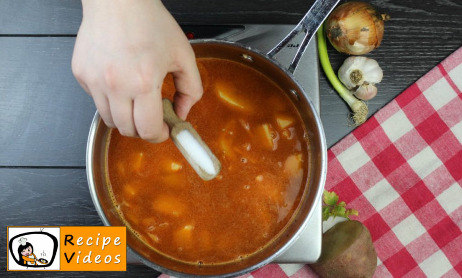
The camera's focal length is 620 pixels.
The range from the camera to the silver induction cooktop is 28.4 in.
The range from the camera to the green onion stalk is 29.8 in.
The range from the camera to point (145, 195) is 26.7 in.
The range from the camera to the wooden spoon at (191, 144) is 23.3 in.
